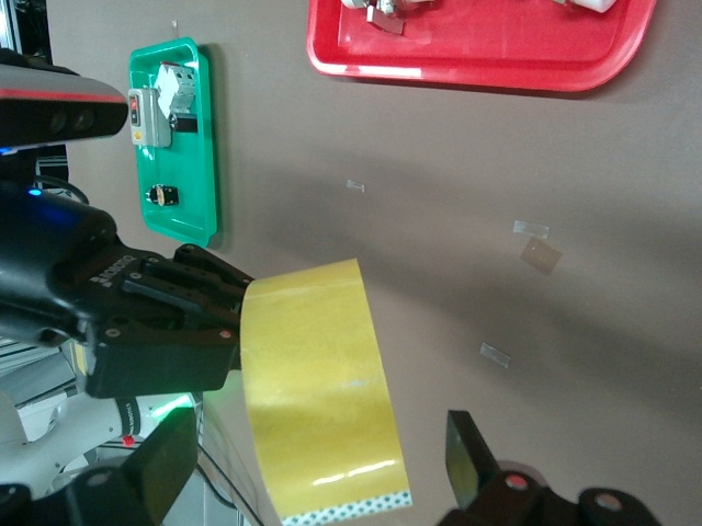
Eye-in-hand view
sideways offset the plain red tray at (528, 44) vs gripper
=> 15.6 cm to the right
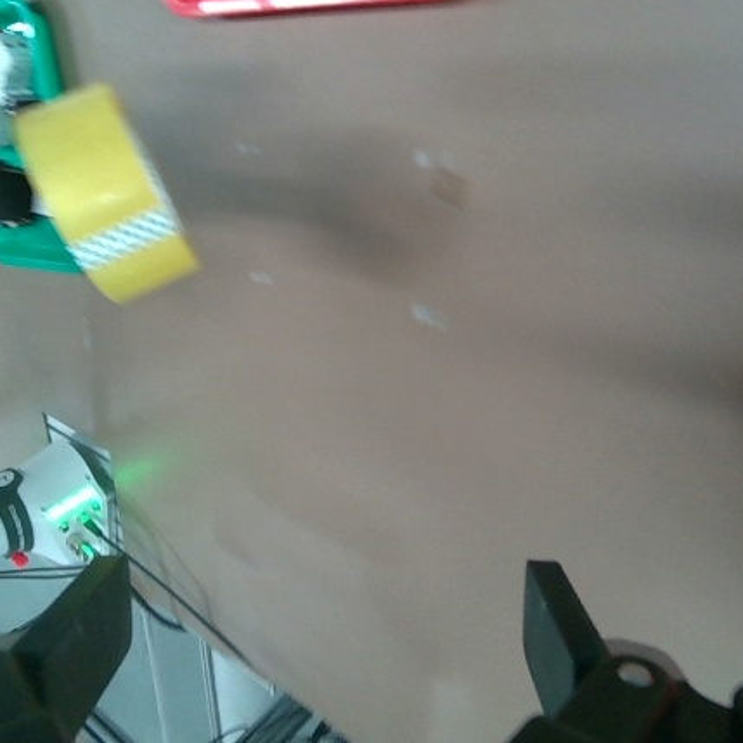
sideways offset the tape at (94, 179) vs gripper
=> 11.2 cm to the left
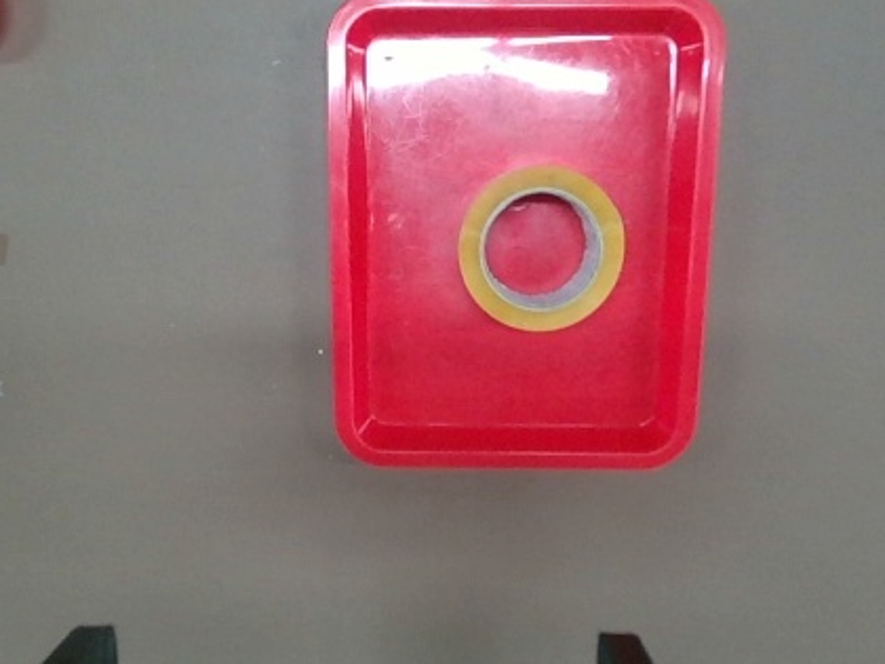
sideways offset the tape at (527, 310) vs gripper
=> 9.1 cm to the right
